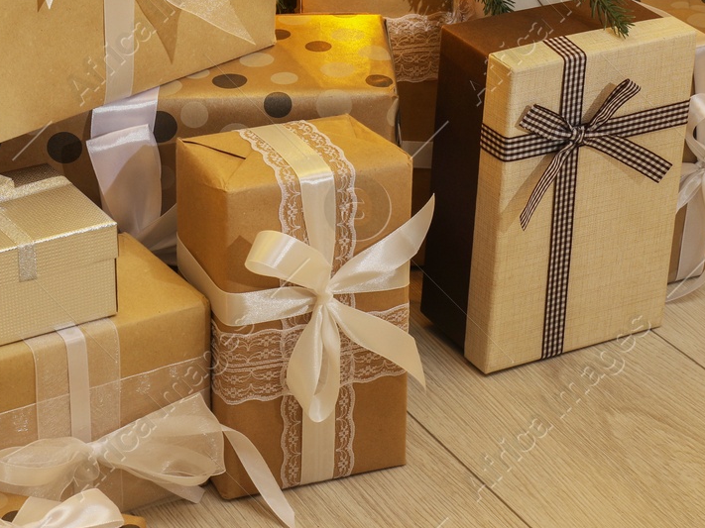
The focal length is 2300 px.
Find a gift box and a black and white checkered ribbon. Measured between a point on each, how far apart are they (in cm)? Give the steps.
Gift box: at (132, 134), depth ~ 133.9 cm
Black and white checkered ribbon: at (564, 163), depth ~ 130.6 cm
Offset in the image plane ~ 24.6 cm
Depth offset = 133.9 - 130.6 = 3.3 cm
Total distance = sqrt(offset in the image plane**2 + depth offset**2) = sqrt(24.6**2 + 3.3**2) = 24.8 cm
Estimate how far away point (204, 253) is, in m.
1.236
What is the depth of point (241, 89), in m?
1.341
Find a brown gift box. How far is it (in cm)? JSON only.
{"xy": [0, 16], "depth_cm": 124.9}
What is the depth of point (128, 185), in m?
1.349
